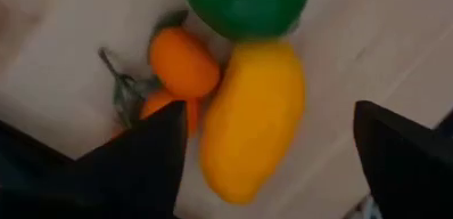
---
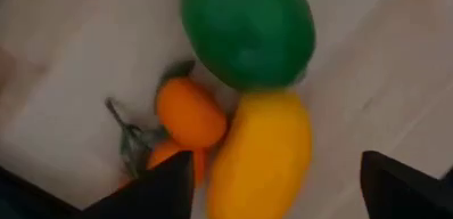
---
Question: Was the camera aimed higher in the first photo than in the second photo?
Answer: No

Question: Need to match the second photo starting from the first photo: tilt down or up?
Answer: Up

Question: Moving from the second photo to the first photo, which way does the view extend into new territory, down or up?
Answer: Down

